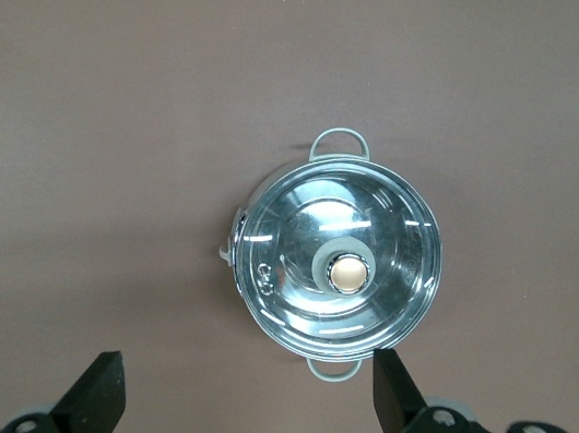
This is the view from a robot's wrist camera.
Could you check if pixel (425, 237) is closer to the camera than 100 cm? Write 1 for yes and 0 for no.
1
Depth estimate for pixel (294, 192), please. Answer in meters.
About 0.540 m.
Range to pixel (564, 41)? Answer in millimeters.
About 610 mm.
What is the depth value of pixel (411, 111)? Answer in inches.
About 24.0 in.
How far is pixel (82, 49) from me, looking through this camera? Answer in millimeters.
About 571 mm.
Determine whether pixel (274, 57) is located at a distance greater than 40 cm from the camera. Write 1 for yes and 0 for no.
1
